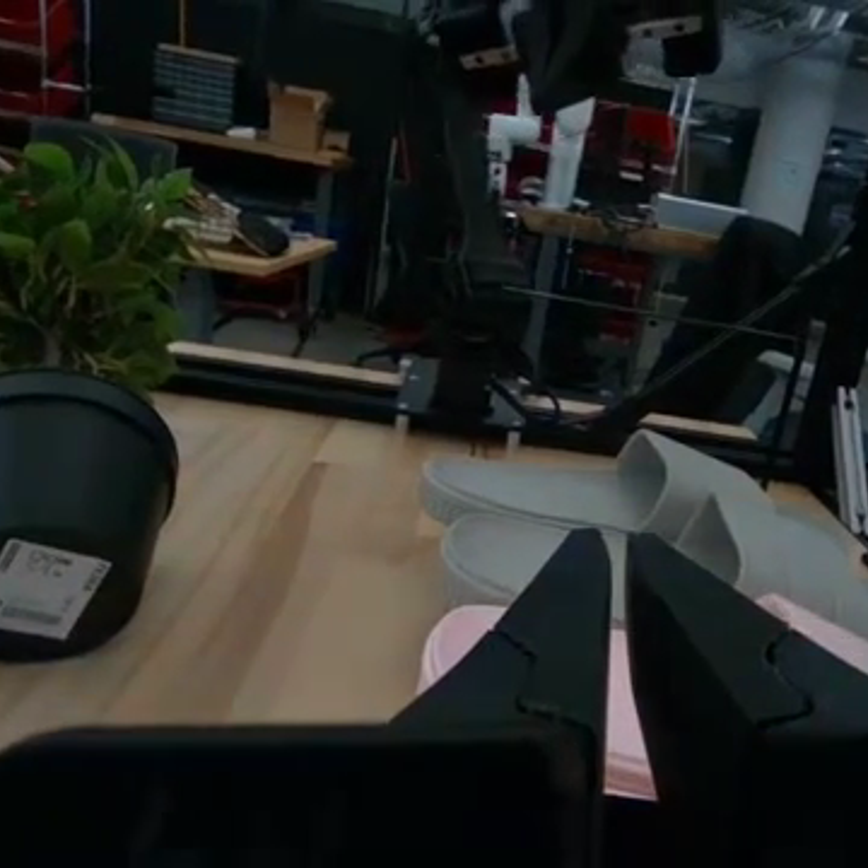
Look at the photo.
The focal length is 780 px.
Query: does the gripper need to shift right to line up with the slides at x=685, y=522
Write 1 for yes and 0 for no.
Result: 1
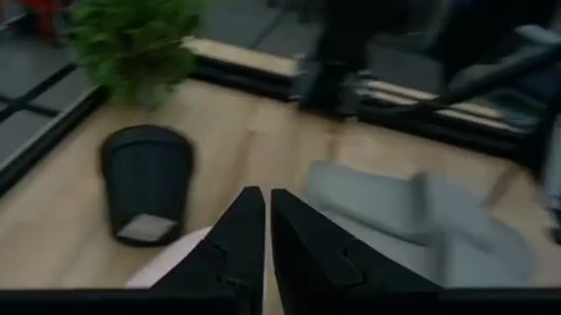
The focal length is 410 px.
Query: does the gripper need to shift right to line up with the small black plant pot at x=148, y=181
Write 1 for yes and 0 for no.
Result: 0
